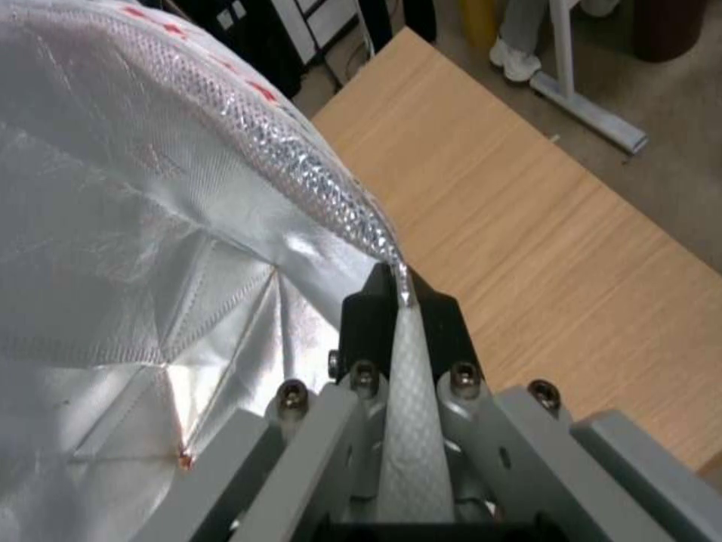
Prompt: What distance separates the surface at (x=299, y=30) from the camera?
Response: Approximately 255.9 cm

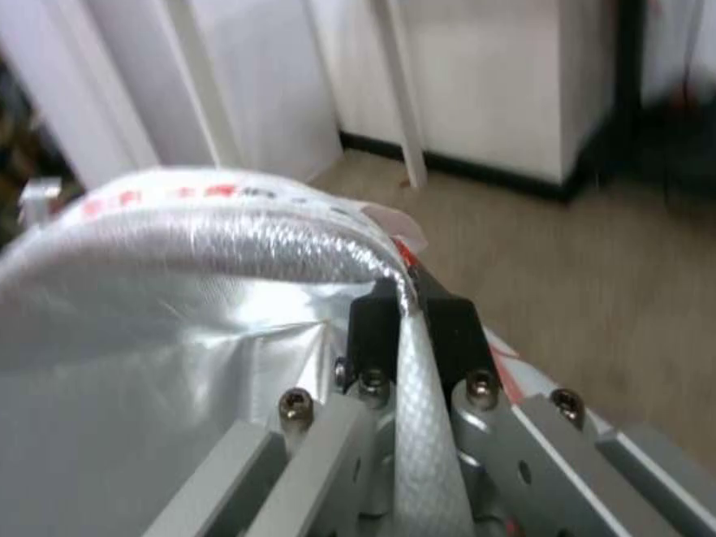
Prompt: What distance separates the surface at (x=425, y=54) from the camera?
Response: Approximately 106.9 cm

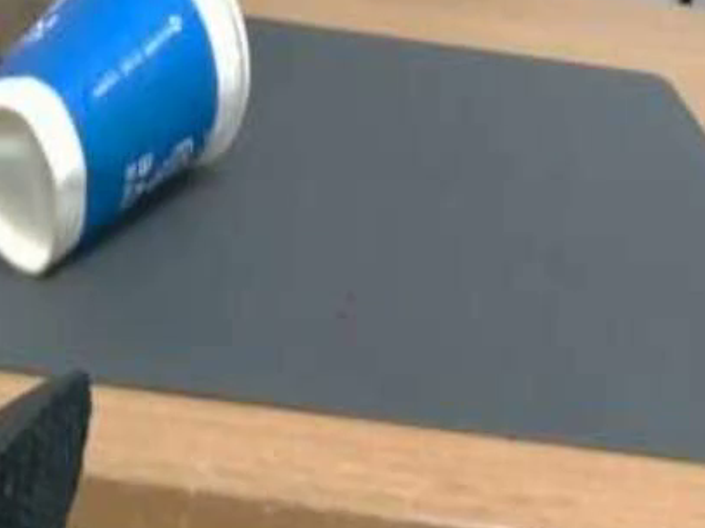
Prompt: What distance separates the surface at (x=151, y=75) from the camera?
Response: Approximately 33.6 cm

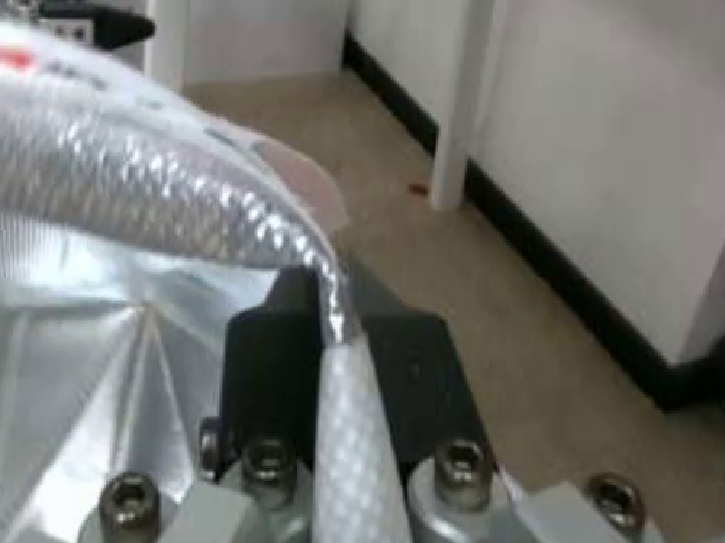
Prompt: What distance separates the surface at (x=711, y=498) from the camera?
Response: Approximately 92.6 cm

